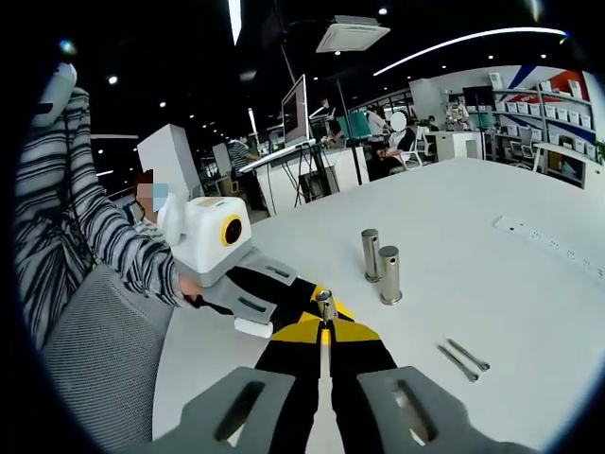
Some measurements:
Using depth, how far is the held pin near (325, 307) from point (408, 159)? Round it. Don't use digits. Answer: Two hundred fifty-three centimetres
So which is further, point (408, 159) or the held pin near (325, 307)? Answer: Point (408, 159)
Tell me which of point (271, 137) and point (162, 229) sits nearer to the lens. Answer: Point (162, 229)
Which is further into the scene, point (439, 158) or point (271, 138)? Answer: Point (271, 138)
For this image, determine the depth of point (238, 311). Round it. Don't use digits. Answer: Fifteen centimetres
